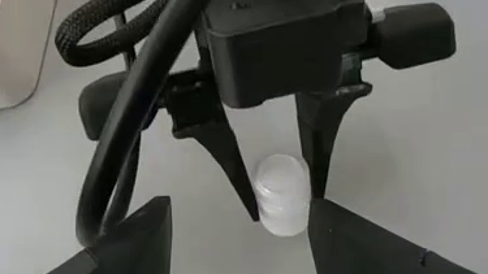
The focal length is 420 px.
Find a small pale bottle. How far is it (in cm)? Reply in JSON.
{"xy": [281, 196], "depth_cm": 23.4}
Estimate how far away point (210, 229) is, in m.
0.30
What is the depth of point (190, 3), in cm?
8.6
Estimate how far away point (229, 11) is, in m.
0.16
